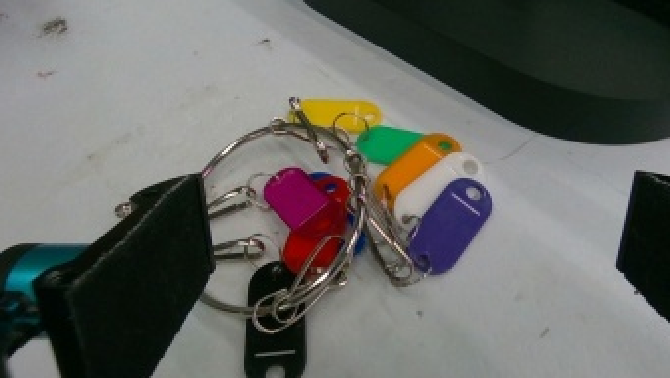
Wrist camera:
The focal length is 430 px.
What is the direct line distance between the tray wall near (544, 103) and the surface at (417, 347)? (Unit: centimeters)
Around 12.3 centimeters, point to point.
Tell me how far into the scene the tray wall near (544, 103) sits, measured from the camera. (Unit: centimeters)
Close to 19.1 centimeters.
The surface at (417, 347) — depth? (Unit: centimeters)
Its depth is about 15.4 centimeters.
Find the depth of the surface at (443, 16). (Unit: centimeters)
I'd say 26.6 centimeters.
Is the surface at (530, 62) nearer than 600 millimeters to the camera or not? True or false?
true
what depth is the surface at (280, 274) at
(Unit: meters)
Depth: 0.171 meters.
